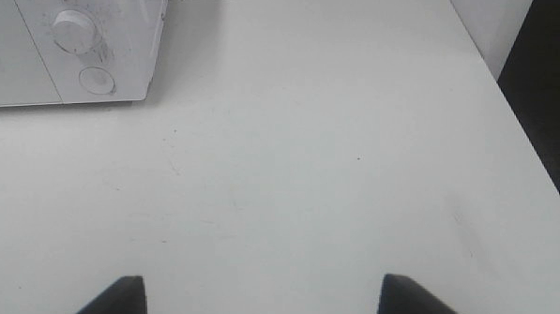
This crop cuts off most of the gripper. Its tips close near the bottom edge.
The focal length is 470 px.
Operator: What left/right and up/down correction puts the button at 96,80 dead ahead of the jaws?
Robot: 16.5 cm left, then 0.1 cm up.
Operator: Along the tool's pointing axis, how far past the tip is the button at 96,80?
Robot: 41.1 cm.
